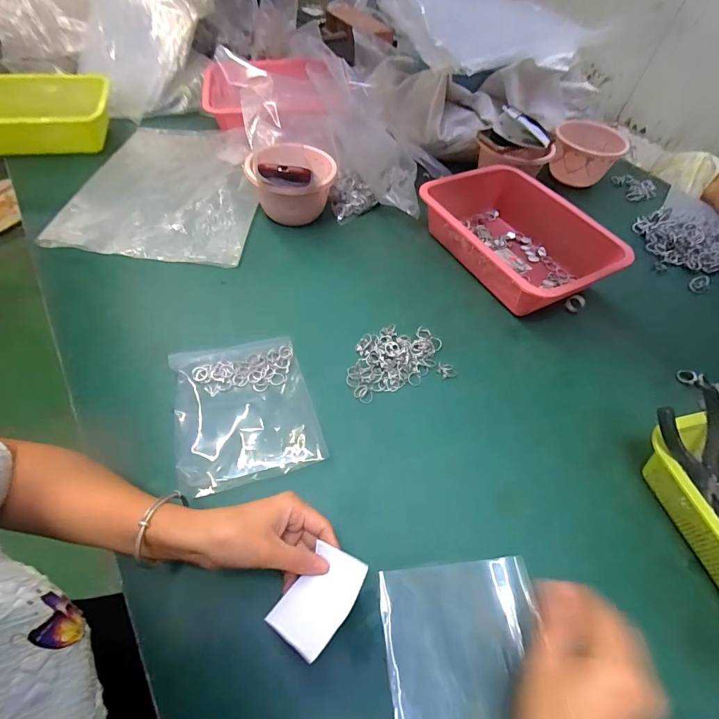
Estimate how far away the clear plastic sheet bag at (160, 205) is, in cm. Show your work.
Opposite edges: (36, 237), (242, 255)
Real size ≈ 37.8 cm
Size in the image = √((242 − 36)² + (255 − 237)²) = 207 px
Focal length ≈ 400 px
Distance = focal length × real size / size in the image = 400 × 37.8 / 207 = 73.0 cm
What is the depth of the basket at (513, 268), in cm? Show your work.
Opposite edges: (419, 190), (634, 257)
Real size ≈ 37.4 cm
Size in the image = √((634 − 419)² + (257 − 190)²) = 225 px
Distance = focal length × real size / size in the image = 400 × 37.4 / 225 = 66.5 cm
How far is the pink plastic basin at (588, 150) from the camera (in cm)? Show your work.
Opposite edges: (555, 148), (629, 148)
Real size ≈ 15.7 cm
Size in the image = 629 − 555 = 74 px
Distance = focal length × real size / size in the image = 400 × 15.7 / 74 = 84.9 cm
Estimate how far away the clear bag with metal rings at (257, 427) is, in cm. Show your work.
Opposite edges: (173, 440), (317, 417)
Real size ≈ 16.8 cm
Size in the image = √((317 − 173)² + (440 − 417)²) = 146 px
Distance = focal length × real size / size in the image = 400 × 16.8 / 146 = 46.0 cm
